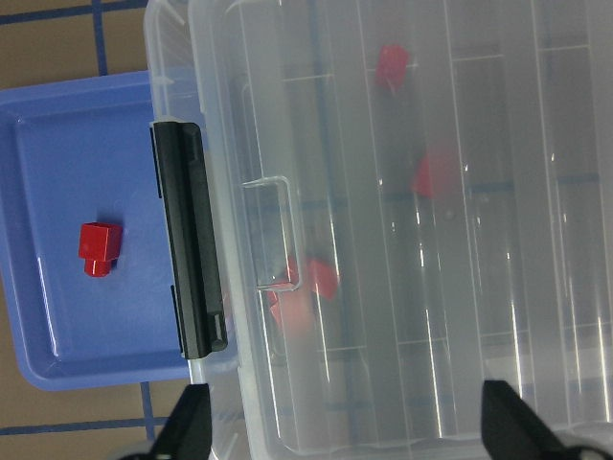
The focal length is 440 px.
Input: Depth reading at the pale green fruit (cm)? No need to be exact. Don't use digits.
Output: not in view
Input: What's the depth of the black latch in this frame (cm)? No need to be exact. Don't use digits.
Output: thirty-three centimetres
